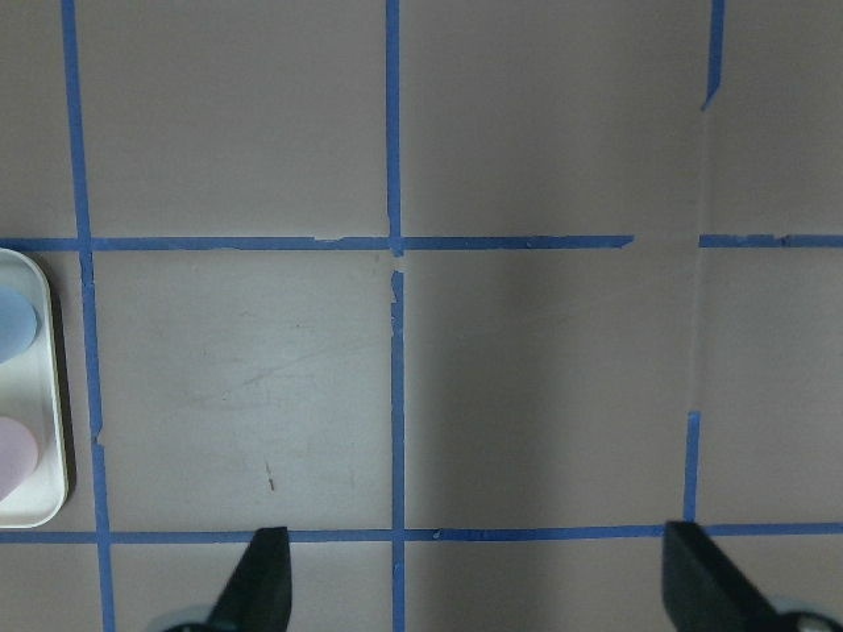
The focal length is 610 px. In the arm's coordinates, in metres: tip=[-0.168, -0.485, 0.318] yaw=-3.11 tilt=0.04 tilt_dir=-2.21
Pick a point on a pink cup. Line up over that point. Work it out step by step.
Pink cup: at (19, 447)
Where the gripper would land: (433, 358)
Gap right in the picture ≈ -0.316 m
Gap up in the picture ≈ -0.056 m
Picture right, in the arm's axes = (cos(yaw), sin(yaw)) = (cos(-3.11), sin(-3.11)) = (-1.000, -0.032)
Picture up, in the arm's axes = (-sin(yaw), cos(yaw)) = (0.032, -1.000)
Move = gap right × picture right + gap up × picture up = -0.316 × (-1.000, -0.032) + (-0.056) × (0.032, -1.000) = (0.314, 0.066) m
New position = tip + move = (-0.168, -0.485) + (0.314, 0.066) = (0.146, -0.419) m
Distance to move = √(0.314² + 0.066²) = 0.321 m
Lined up before moving (within 0.02 m)? 0.321 ≥ 0.02, so no
